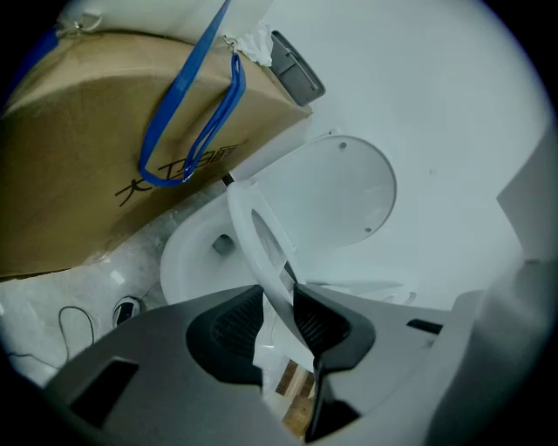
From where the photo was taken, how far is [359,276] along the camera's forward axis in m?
0.840

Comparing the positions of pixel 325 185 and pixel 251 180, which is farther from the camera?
pixel 251 180

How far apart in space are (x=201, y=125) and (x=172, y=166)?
0.124m

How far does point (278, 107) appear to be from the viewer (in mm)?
248

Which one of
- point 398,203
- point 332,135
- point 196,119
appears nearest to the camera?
point 196,119

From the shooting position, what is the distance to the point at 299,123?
19.03 inches

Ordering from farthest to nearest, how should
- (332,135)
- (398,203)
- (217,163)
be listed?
(398,203) → (217,163) → (332,135)

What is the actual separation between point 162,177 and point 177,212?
41.9 cm

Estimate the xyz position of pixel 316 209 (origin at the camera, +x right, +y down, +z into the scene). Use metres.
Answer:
(0.123, -0.039, 0.415)

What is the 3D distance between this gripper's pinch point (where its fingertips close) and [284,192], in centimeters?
34.2

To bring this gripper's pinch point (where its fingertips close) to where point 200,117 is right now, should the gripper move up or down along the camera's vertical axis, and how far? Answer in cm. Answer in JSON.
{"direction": "up", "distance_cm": 19.6}

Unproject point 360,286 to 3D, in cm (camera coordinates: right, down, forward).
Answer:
(63.7, 50.5, 87.4)

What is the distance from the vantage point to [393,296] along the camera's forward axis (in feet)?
2.272

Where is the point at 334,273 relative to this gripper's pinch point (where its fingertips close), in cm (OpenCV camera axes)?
(41.3, 33.8, 81.0)

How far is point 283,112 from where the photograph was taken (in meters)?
0.298

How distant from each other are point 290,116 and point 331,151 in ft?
0.619

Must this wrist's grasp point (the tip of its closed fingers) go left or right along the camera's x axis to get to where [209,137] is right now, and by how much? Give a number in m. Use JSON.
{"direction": "left", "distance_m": 0.105}

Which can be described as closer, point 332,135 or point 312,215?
point 332,135

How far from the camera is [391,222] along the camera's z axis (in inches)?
21.58

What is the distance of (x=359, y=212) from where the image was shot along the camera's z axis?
372mm

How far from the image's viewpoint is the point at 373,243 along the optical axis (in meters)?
0.653

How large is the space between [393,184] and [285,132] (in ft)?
1.558

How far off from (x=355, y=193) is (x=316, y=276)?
0.873 metres

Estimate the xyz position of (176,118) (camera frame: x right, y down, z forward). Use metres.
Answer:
(-0.120, -0.121, 0.108)

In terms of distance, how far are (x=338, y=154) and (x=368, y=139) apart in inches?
10.55

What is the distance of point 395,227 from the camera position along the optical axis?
54.9 cm

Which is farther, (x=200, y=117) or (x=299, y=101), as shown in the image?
(x=299, y=101)
